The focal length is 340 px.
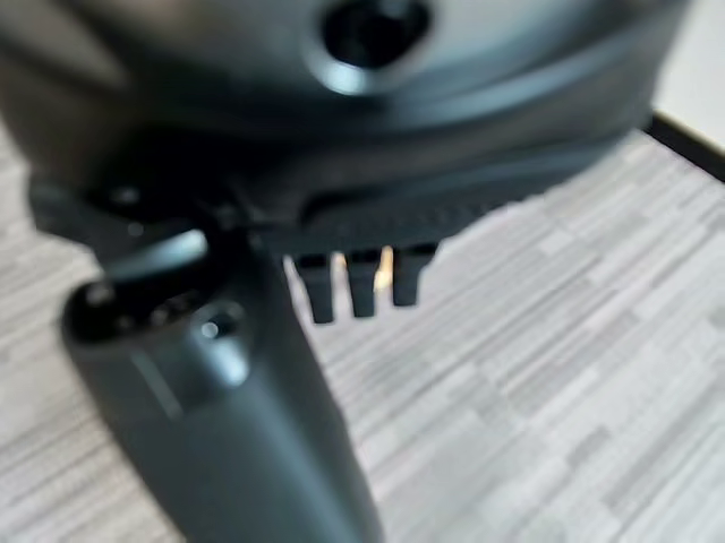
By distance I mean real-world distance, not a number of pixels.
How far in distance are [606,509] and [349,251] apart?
60.4 centimetres

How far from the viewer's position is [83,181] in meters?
0.053

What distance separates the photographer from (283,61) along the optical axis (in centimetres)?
4.3

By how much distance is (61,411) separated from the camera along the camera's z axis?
50.6 cm

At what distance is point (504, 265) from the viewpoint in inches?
23.66

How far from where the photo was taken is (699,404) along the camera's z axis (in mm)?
518

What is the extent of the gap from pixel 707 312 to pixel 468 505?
20.28 inches

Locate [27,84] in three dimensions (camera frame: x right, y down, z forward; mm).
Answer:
(-44, -26, 44)

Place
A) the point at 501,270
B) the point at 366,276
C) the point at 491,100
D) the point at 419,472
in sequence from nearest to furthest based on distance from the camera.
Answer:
the point at 491,100, the point at 366,276, the point at 419,472, the point at 501,270

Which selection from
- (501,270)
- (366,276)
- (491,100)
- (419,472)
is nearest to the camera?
(491,100)

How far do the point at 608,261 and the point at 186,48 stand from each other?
726 millimetres

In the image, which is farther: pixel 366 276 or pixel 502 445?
pixel 502 445

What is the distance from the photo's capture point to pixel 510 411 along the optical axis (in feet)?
1.679

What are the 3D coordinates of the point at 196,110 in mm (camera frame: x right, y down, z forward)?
(-22, -23, 45)

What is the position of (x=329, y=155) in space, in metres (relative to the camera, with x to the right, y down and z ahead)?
(-0.005, -0.019, 0.050)

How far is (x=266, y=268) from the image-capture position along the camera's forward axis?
6.5 centimetres

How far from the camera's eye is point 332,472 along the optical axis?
73 millimetres

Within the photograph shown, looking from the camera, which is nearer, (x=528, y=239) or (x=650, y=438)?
(x=650, y=438)

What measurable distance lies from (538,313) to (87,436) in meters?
0.715

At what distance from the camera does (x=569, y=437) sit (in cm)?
50.0

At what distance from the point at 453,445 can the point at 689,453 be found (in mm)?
346

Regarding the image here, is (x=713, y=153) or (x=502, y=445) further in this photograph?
(x=713, y=153)

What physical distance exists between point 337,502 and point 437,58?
0.084m
